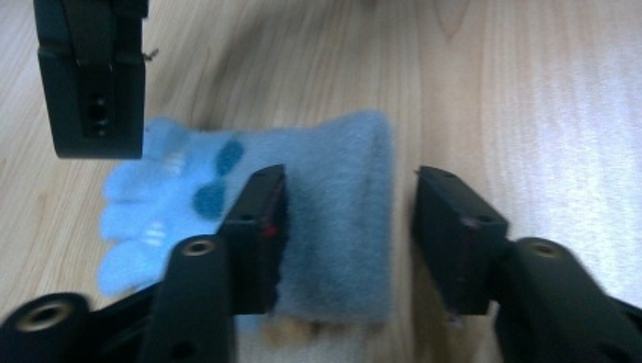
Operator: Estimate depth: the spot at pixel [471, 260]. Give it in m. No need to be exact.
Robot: 0.07
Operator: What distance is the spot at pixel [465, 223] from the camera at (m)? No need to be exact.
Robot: 0.07
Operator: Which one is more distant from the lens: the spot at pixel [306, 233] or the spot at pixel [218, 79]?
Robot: spot at pixel [218, 79]
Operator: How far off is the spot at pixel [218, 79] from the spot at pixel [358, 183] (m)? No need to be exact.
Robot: 0.12
